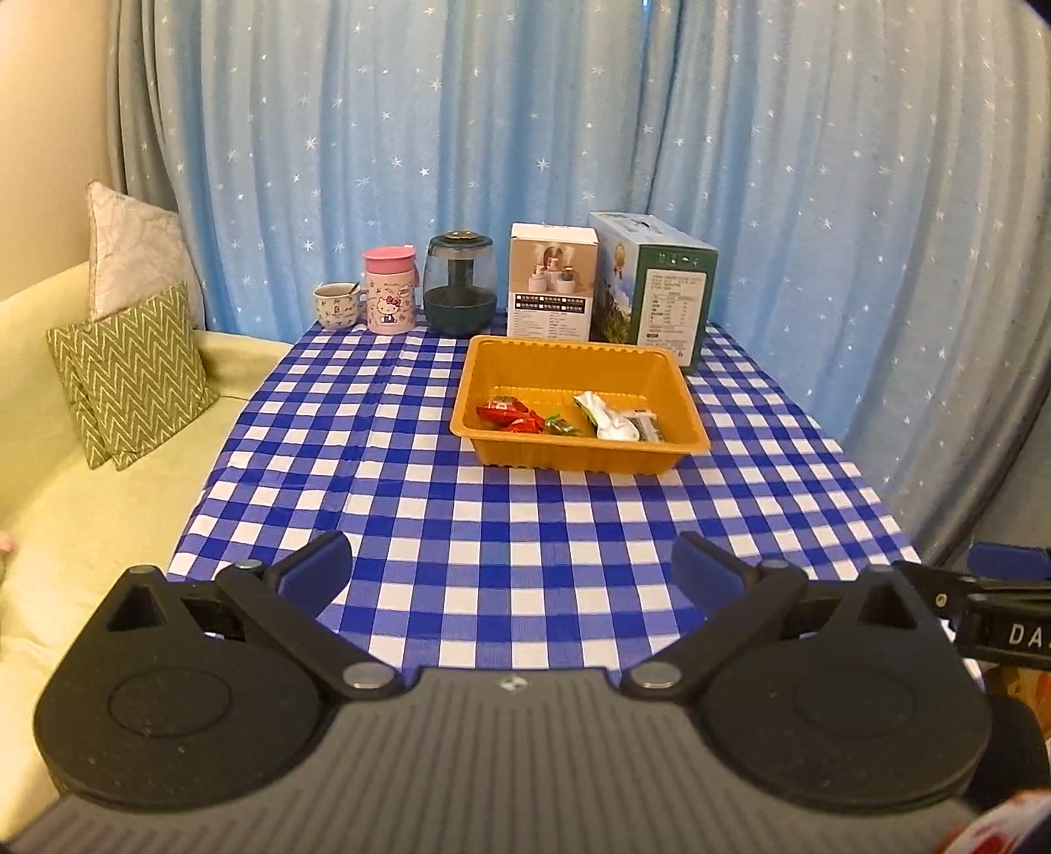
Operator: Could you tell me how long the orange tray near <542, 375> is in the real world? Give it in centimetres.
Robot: I'd put the orange tray near <542, 375> at 27.4 cm.
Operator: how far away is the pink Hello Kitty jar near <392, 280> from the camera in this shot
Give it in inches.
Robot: Approximately 30.7 in.
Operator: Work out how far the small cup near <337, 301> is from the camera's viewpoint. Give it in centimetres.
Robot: That's 79.5 cm.
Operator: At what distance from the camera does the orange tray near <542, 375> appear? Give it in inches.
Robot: Roughly 26.1 in from the viewpoint.
